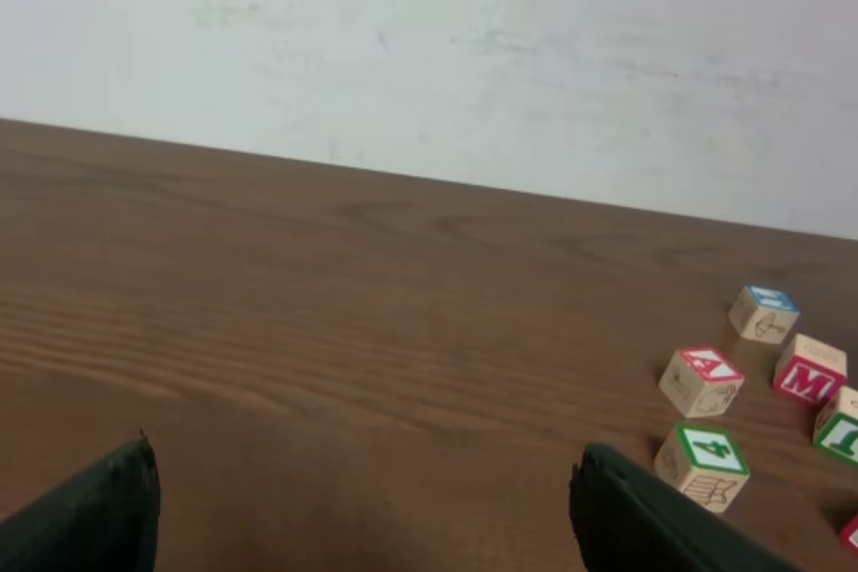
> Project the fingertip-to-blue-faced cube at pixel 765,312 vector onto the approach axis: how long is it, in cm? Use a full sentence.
The fingertips would draw level with the blue-faced cube at pixel 765,312 after a forward move of 29.2 cm.
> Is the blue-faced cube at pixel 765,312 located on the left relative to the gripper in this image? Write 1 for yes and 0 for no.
0
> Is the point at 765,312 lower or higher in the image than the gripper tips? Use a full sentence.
The point at 765,312 is higher in the image.
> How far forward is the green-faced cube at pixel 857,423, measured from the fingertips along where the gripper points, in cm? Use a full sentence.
Ignoring sideways offset, the green-faced cube at pixel 857,423 is ahead of the fingertips along the tool axis by 18.6 cm.
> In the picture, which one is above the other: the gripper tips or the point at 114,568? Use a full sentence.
In the picture, the gripper tips are above the point at 114,568.
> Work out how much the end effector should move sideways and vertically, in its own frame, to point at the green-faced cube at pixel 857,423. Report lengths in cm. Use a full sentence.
The sideways and vertical offset from the gripper's axis to the green-faced cube at pixel 857,423 is 27.9 cm right and 15.3 cm down.
